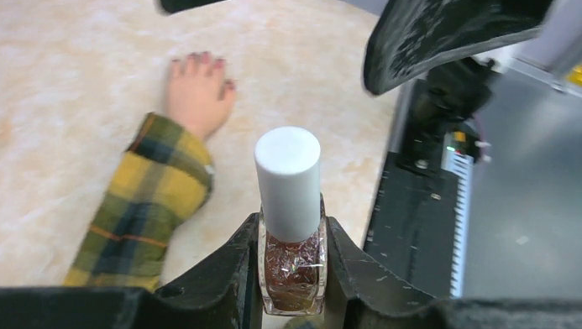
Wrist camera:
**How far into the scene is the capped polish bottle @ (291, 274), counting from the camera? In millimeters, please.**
The capped polish bottle @ (291, 274) appears at a camera distance of 104 mm.

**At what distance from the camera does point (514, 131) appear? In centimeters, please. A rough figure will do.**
Point (514, 131) sits 63 cm from the camera.

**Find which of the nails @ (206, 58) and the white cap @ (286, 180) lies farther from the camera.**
Of the nails @ (206, 58) and the white cap @ (286, 180), the camera is farther from the nails.

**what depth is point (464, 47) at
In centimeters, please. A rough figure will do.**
The camera is separated from point (464, 47) by 12 cm.

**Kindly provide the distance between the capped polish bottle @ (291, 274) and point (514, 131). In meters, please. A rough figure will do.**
Point (514, 131) lies at a distance from the capped polish bottle @ (291, 274) of about 0.66 m.

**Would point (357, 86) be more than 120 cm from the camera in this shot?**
nope

